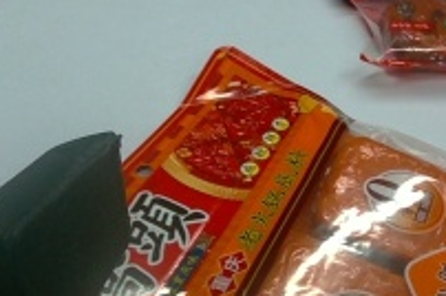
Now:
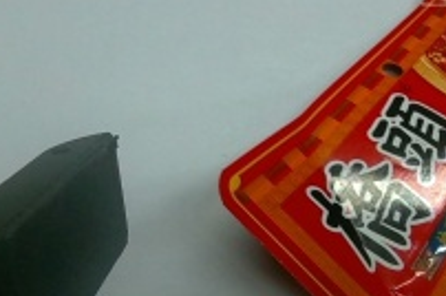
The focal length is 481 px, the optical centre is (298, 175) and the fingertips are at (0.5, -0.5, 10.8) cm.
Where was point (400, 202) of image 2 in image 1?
[132, 282]
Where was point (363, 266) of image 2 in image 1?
out of view
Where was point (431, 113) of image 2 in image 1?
[168, 203]
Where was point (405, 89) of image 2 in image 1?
[151, 186]
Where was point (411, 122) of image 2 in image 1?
[151, 214]
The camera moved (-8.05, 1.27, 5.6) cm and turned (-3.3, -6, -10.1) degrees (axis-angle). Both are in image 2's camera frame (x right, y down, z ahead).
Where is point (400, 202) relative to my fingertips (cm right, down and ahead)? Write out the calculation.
Same point in image 1: (132, 282)
Lens distortion: small
Without the rotation = (132, 282) rotated by (3.3, 6, 10.1) degrees = (175, 225)
Parallax in x = 175 − 400 = -225 px
Pixels from centre = 175 − 298 = -123 px
Depth = (focal length × move right − pixels from centre × move ahead) ÷ parallax = (481 × (-8.05) − (-123) × 5.6) ÷ (-225) = (-3872.05 − (-688.8)) ÷ (-225) = -3183.25 ÷ (-225) = 14.1 cm
Right of the camera = (x − centre x) × depth ÷ focal length = (400 − 298) × 14.1 ÷ 481 = 3.0 cm
Down from the camera = (y − centre y) × depth ÷ focal length = (202 − 175) × 14.1 ÷ 481 = 0.8 cm
Offset = (right, down, depth) − fingertips = (3.0, 0.8, 14.1) − (0.5, -0.5, 10.8) = (2.5, 1.3, 3.3) cm
Between the fingers? no
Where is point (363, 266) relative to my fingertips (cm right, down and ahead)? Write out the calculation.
Same point in image 1: out of view, so can't triangulate
Depth ≈ 12.6 cm
Right of the camera = (x − centre x) × depth ÷ focal length = (363 − 298) × 12.6 ÷ 481 = 1.7 cm
Down from the camera = (y − centre y) × depth ÷ focal length = (266 − 175) × 12.6 ÷ 481 = 2.4 cm
Offset = (right, down, depth) − fingertips = (1.7, 2.4, 12.6) − (0.5, -0.5, 10.8) = (1.2, 2.9, 1.8) cm
Between the fingers? no
